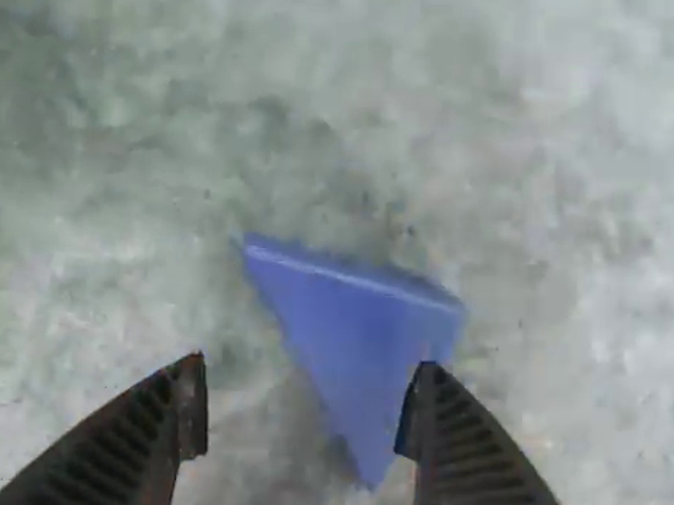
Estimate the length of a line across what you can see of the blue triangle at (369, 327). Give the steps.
Physical size ≈ 3.3 cm
Edge pixels: (302, 364), (444, 287)
Size in the image = √((444 - 302)² + (364 - 287)²) = 162 px
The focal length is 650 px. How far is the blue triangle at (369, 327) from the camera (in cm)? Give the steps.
Depth = focal length × physical size / size in the image = 650 × 3.3 / 162 = 13.2 cm
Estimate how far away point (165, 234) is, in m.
0.12
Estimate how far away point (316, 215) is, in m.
0.13
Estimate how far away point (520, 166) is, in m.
0.13
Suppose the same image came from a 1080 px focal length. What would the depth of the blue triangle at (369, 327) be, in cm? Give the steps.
Depth = focal length × physical size / size in the image = 1080 × 3.3 / 162 = 22.0 cm
